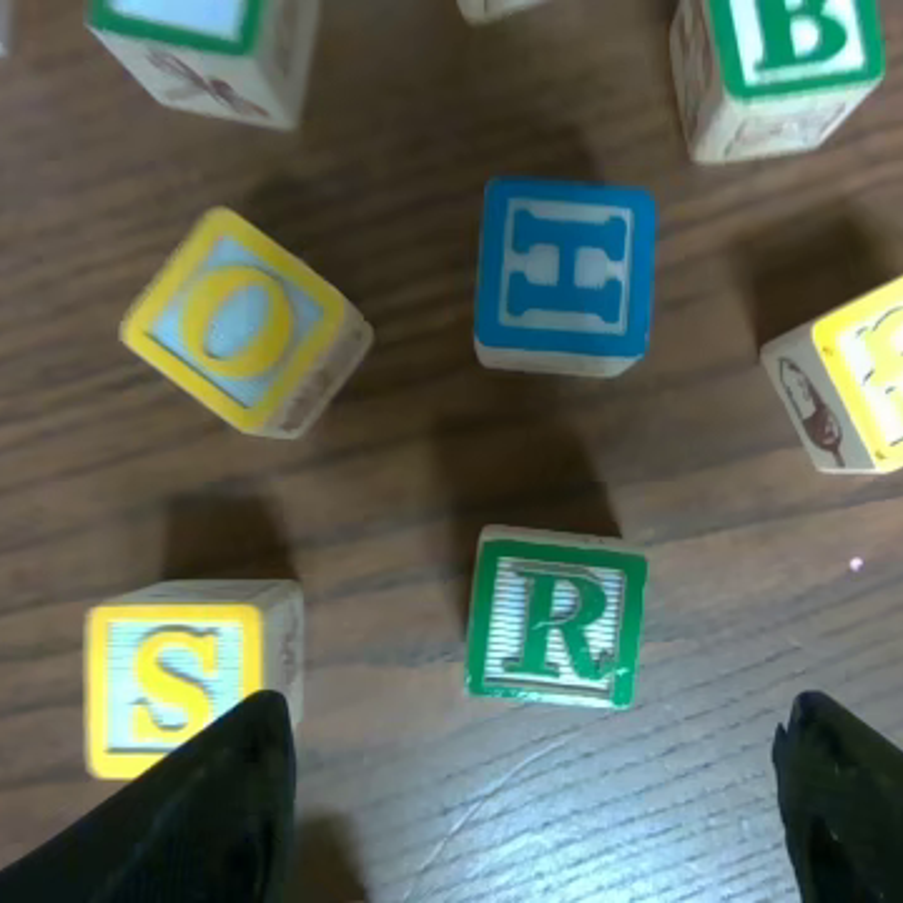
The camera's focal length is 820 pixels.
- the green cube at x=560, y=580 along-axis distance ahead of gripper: 0.047 meters
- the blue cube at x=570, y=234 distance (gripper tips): 0.087 meters
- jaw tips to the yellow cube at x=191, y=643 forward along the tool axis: 0.040 meters
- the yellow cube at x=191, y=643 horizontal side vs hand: Left
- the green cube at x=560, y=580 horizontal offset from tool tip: 0.006 meters right
